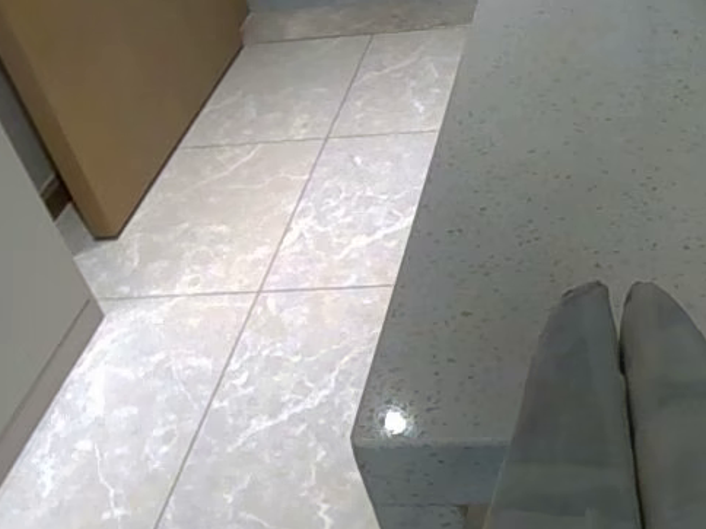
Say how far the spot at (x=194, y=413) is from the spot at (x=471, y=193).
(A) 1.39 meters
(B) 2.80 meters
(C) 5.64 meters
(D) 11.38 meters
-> A
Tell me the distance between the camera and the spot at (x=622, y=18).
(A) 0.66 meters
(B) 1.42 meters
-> A
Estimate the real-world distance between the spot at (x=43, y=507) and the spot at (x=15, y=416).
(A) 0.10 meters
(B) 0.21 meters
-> B
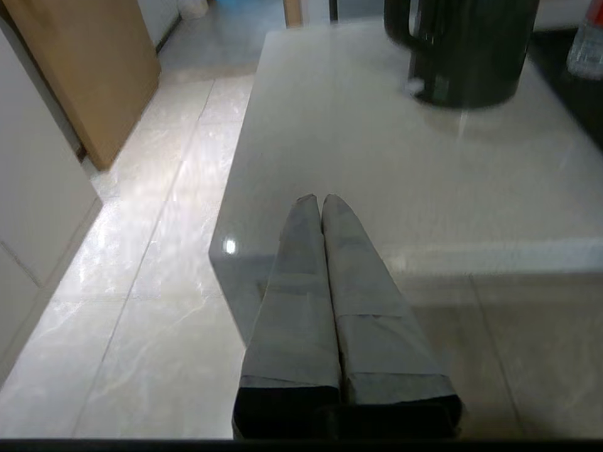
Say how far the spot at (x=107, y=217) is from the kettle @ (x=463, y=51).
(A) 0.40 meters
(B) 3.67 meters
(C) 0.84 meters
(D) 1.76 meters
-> D
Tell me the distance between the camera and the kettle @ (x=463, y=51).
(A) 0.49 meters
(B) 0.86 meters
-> A
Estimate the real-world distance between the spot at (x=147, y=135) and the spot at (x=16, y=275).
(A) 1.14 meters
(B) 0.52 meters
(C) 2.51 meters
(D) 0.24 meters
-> A
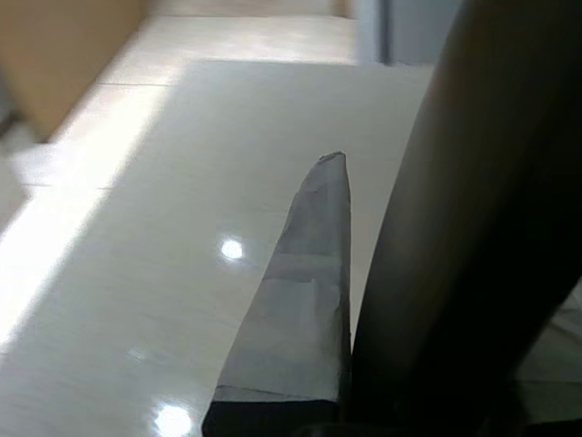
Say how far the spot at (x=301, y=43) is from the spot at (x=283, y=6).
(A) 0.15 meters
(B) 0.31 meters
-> B
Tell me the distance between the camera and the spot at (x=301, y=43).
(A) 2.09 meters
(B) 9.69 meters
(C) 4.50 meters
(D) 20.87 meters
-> A
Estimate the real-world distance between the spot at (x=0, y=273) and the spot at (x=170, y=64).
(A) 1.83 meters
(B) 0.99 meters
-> B
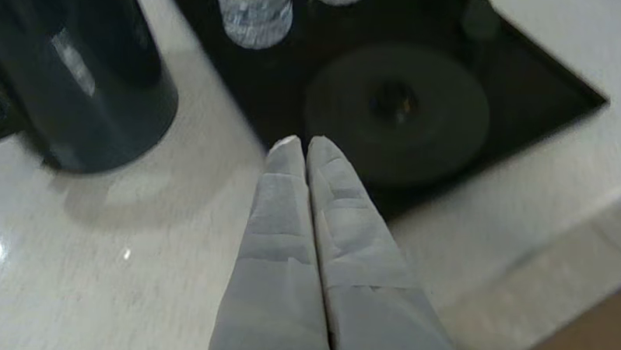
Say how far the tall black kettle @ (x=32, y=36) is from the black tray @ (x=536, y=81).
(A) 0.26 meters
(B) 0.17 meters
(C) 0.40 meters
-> C
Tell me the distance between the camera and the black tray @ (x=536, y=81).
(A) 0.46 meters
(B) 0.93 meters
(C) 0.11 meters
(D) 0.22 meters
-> A
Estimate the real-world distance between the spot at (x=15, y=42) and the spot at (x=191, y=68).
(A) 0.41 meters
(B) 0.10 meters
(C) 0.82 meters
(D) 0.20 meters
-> D
